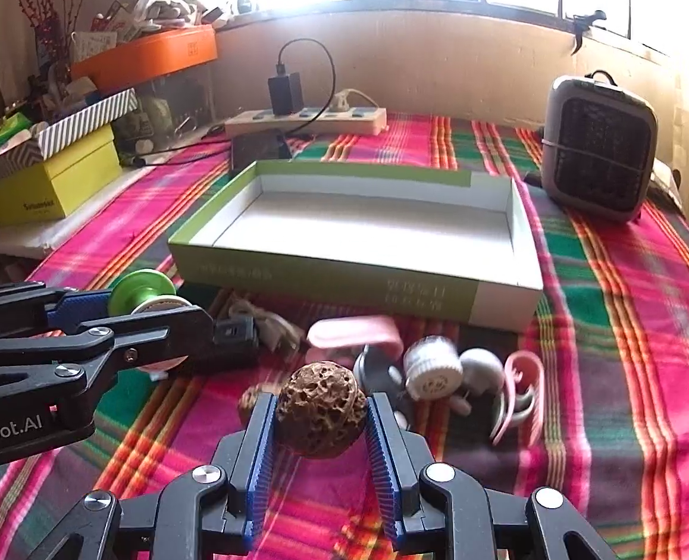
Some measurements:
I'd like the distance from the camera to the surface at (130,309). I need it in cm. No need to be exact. ~14 centimetres.
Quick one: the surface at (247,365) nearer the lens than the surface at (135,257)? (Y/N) Y.
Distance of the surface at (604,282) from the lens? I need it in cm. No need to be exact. ~23 centimetres.
